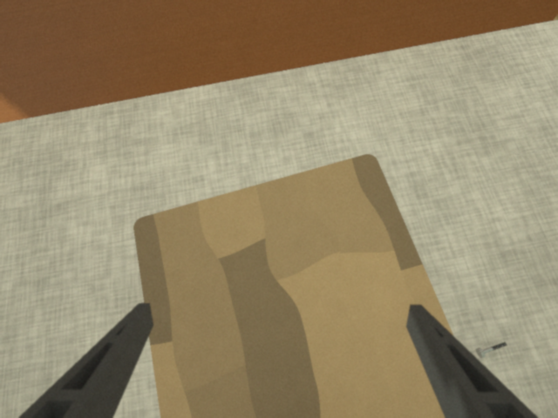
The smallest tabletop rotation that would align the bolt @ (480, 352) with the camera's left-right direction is 18°.
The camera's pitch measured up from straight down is 20°.
